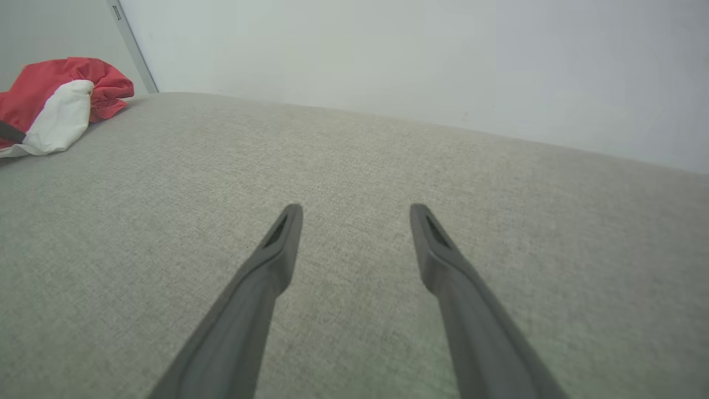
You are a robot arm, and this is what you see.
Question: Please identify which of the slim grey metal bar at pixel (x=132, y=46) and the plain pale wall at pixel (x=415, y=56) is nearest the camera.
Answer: the plain pale wall

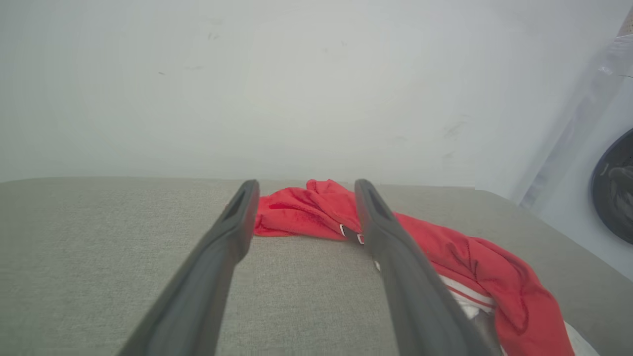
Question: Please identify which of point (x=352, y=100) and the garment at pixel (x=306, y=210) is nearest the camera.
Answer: the garment at pixel (x=306, y=210)

